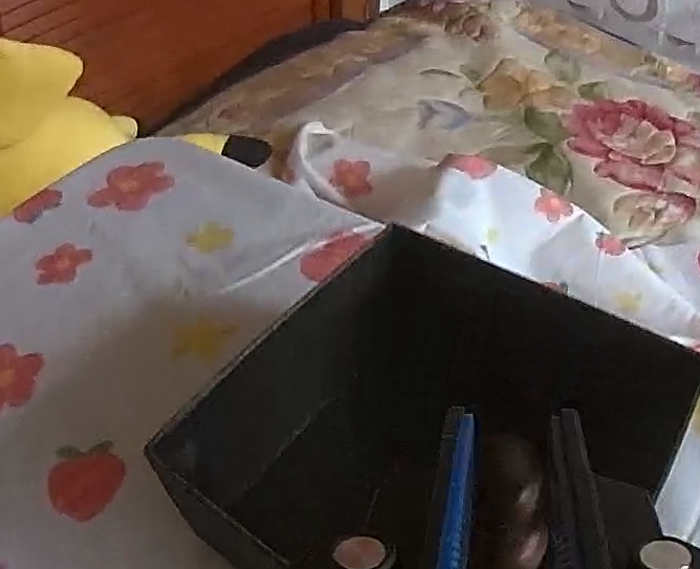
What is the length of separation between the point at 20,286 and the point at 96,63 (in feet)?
2.21

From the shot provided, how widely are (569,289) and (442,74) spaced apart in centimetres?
53.2

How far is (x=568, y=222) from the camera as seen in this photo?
0.66m

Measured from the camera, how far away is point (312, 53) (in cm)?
107.5

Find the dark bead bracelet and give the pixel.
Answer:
(510, 550)

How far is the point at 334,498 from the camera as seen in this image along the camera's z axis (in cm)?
22.0

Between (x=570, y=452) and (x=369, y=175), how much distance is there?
2.179 feet

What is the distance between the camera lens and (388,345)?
258mm

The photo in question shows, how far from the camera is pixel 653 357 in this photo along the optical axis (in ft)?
0.62

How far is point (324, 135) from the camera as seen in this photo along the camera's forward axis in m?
0.80

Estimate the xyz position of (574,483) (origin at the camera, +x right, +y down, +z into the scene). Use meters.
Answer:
(0.034, 0.032, 0.093)

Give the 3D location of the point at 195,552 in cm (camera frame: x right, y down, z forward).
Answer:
(-5.9, 9.3, 21.1)

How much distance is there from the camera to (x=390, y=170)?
0.75 metres

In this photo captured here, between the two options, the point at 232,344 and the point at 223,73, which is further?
the point at 223,73

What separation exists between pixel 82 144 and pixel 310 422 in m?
0.53

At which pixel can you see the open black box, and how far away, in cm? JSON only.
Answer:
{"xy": [327, 393], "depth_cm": 24.3}

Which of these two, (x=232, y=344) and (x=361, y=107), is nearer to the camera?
(x=232, y=344)

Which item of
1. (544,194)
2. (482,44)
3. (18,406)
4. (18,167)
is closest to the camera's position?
(18,406)

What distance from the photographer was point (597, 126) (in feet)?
3.04
